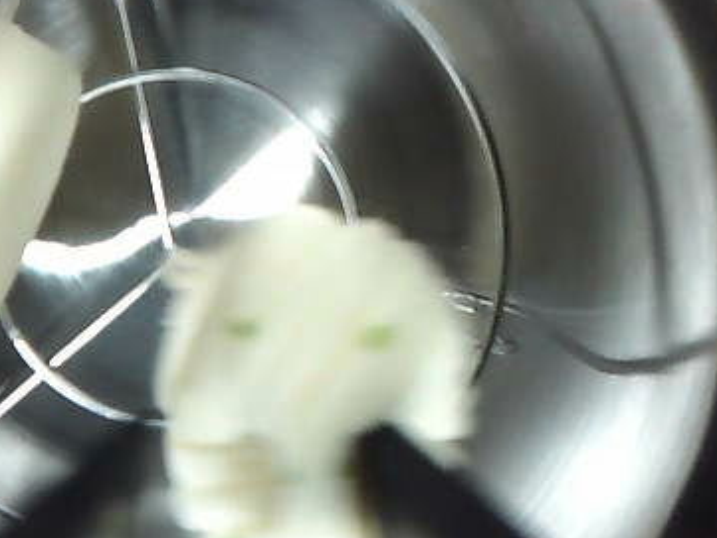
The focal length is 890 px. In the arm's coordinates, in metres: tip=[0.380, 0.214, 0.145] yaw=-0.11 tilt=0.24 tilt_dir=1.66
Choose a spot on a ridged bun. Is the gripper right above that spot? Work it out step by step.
Ridged bun: pixel (309, 408)
Where the gripper would land: (262, 439)
Gap right in the image: about 0.006 m
Gap up in the image: about 0.010 m
Image right, in the arm's axes = (cos(yaw), sin(yaw)) = (cos(-0.11), sin(-0.11)) = (0.994, -0.110)
Image up, in the arm's axes = (-sin(yaw), cos(yaw)) = (0.110, 0.994)
Move = gap right * image right + gap up * image up = 0.006 * (0.994, -0.110) + 0.010 * (0.110, 0.994) = (0.007, 0.009) m
Goal = tip + move = (0.380, 0.214) + (0.007, 0.009) = (0.387, 0.223) m
Length of the move = sqrt(0.007^2 + 0.009^2) = 0.011 m
Lined up (within 0.02 m)? 0.011 < 0.02, so yes
